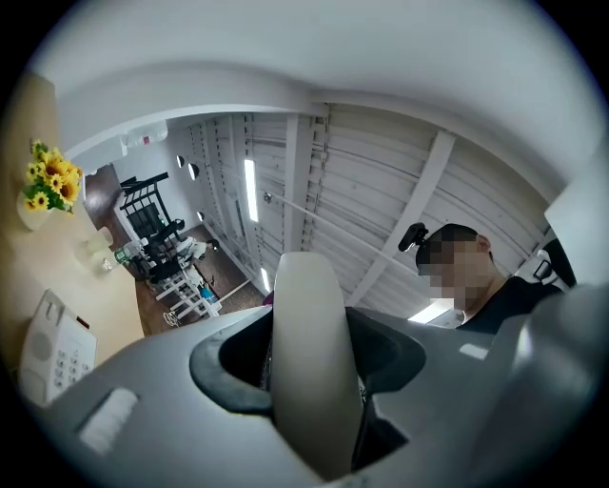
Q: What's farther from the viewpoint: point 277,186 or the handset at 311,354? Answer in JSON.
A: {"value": "point 277,186"}
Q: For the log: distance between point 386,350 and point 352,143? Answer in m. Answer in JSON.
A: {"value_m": 2.04}
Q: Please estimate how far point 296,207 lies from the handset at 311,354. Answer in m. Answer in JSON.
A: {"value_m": 2.18}
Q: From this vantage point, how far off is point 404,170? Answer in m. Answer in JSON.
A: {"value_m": 1.35}
